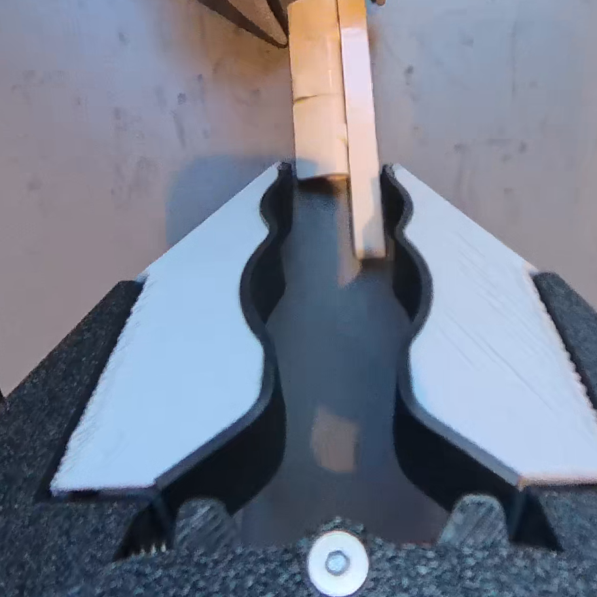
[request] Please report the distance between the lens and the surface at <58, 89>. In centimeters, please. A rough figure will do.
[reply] about 16 cm
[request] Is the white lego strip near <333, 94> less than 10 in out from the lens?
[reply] yes
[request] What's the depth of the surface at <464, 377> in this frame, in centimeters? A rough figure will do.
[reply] about 8 cm
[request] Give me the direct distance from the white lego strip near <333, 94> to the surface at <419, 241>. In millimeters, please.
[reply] about 67 mm
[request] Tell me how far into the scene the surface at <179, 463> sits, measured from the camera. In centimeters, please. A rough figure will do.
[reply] about 7 cm
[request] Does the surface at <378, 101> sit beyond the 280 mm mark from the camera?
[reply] no
